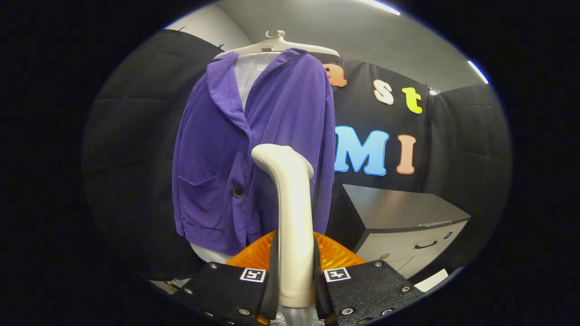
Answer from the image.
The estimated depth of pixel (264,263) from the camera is 80 mm.
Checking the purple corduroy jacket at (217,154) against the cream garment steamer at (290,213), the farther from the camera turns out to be the purple corduroy jacket.
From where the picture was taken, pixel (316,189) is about 299 mm away.
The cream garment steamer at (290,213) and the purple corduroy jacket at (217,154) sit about 224 mm from each other.
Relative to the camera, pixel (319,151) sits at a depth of 286 mm.
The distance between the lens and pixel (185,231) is 268 mm.
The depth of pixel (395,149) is 777 mm.
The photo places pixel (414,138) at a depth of 757 mm.
